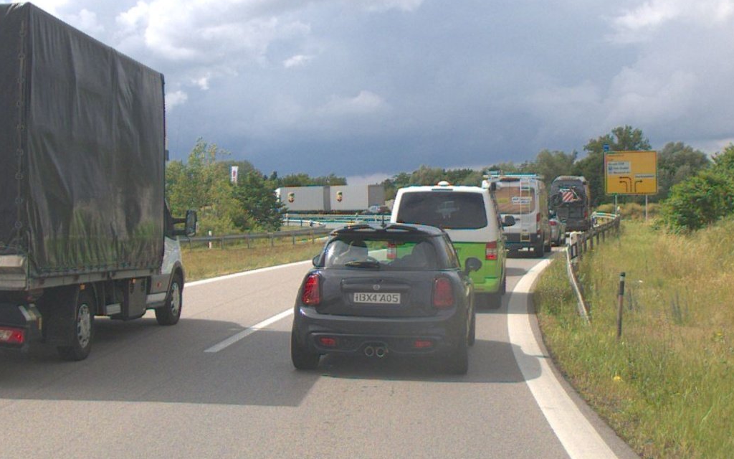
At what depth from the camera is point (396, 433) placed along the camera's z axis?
8.27m

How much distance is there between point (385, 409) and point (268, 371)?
2.33 m

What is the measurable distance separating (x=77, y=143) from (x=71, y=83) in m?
0.71

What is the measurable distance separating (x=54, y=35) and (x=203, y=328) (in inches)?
226

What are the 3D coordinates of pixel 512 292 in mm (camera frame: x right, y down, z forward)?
(2780, 1147, 22283)

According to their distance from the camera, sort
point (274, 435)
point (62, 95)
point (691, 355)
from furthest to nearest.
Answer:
point (691, 355), point (62, 95), point (274, 435)

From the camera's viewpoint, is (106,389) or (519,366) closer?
(106,389)

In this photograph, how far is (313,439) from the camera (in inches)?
316

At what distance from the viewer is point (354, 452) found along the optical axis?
743cm

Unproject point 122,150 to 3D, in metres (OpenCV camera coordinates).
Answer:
(-2.73, -0.83, 12.81)

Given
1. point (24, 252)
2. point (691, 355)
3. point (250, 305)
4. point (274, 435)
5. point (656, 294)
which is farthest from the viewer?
point (656, 294)

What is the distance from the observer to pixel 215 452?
766 centimetres

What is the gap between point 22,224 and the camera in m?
9.92

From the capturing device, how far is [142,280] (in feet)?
47.2

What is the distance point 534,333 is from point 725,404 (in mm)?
5725

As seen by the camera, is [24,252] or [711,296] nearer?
[24,252]

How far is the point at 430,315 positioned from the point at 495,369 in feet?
3.74

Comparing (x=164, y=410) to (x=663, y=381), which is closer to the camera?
(x=164, y=410)

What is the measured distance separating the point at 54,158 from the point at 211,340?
405 centimetres

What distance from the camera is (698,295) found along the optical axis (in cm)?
2087

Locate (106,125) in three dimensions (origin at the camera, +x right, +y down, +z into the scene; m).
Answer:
(-2.81, -1.07, 12.39)

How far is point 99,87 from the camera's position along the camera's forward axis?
12182 millimetres

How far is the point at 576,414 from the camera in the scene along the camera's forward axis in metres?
9.10
